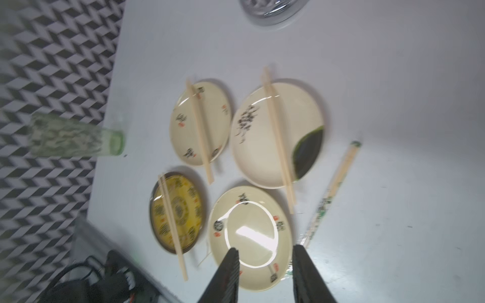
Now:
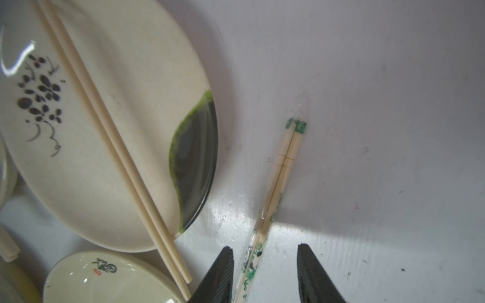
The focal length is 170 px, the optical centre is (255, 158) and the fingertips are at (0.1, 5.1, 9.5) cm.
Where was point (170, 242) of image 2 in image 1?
[291, 184]
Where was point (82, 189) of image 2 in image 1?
[249, 158]
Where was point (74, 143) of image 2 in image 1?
[250, 139]
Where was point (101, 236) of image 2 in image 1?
[254, 179]
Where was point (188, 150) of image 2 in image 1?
[304, 148]
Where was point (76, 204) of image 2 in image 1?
[245, 164]
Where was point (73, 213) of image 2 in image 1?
[244, 167]
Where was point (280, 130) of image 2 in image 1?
[348, 145]
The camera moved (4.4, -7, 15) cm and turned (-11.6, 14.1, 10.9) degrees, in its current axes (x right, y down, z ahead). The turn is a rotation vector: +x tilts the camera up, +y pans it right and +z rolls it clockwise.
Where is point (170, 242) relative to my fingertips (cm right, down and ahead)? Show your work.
Match in image 1: (291, 184)
Lens distortion: small
With the camera's turn undone = (291, 184) rotated by (11.6, -14.1, -10.9) degrees = (250, 146)
Parallax in y = 146 - 242 = -96 px
Pixels from centre = 146 - 158 = -12 px
Depth = (focal length * move down - pixels from centre * move ahead) / parallax = (170 * (-7) - (-12) * 15) / (-96) = (-1190 - (-180)) / (-96) = -1010 / (-96) = 10.5 cm
Right of the camera ≈ -5.3 cm
Down from the camera ≈ 4.9 cm
From the fingertips = (right, down, depth) - fingertips = (-5.3, 4.9, 10.5) - (0.1, 5.1, 9.5) = (-5.4, -0.2, 1.0) cm
Between the fingers? no
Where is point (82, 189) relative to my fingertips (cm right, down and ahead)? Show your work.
Match in image 1: (249, 158)
Lens distortion: small
With the camera's turn undone = (249, 158) rotated by (11.6, -14.1, -10.9) degrees = (202, 128)
Parallax in x = 202 - 82 = 120 px
Pixels from centre = 202 - 255 = -53 px
Depth = (focal length * move right - pixels from centre * move ahead) / parallax = (170 * 4.4 - (-53) * 15) / 120 = (748 - (-795)) / 120 = 1543 / 120 = 12.9 cm
Right of the camera ≈ -13.3 cm
Down from the camera ≈ 2.2 cm
From the fingertips = (right, down, depth) - fingertips = (-13.3, 2.2, 12.9) - (0.1, 5.1, 9.5) = (-13.4, -2.9, 3.4) cm
Between the fingers? no
